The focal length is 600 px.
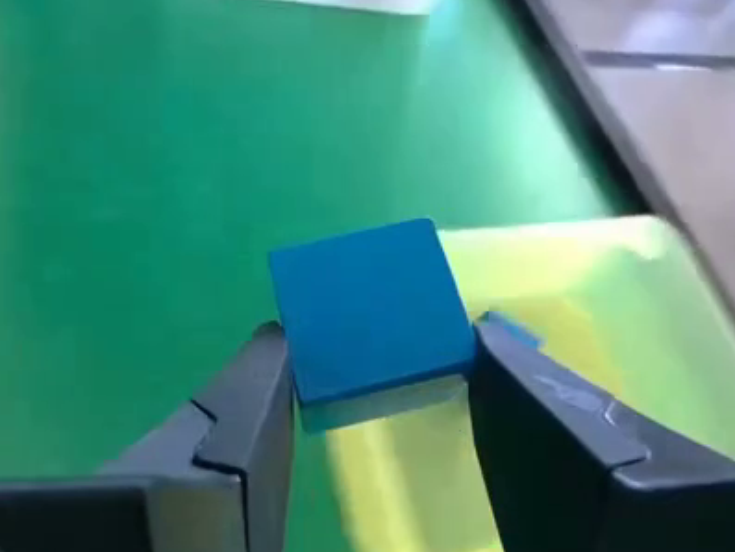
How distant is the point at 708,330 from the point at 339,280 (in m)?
0.247

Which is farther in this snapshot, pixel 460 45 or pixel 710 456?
pixel 460 45

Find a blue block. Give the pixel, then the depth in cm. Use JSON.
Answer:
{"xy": [373, 313], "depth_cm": 9.6}

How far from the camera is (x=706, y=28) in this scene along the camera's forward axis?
231.1 cm

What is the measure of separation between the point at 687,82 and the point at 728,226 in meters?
0.604

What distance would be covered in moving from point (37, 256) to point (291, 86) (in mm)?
170

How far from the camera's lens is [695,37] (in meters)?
2.250

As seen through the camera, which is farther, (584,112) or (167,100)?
(584,112)

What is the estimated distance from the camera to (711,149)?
1951 millimetres

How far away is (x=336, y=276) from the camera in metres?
0.099

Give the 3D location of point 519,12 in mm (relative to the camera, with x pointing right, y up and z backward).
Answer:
(114, 200, -455)

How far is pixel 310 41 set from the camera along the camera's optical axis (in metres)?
0.369

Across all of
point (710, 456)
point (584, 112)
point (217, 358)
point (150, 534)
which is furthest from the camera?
point (584, 112)

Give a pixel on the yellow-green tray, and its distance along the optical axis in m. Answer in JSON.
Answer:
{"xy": [648, 341], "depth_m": 0.309}

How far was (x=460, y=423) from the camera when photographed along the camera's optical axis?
0.278m

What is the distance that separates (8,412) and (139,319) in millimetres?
59

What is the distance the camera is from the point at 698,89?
82.21 inches

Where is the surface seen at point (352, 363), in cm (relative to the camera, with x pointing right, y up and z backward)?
(-0.2, -1.3, -9.3)

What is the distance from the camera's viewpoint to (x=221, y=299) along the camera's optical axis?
0.269m
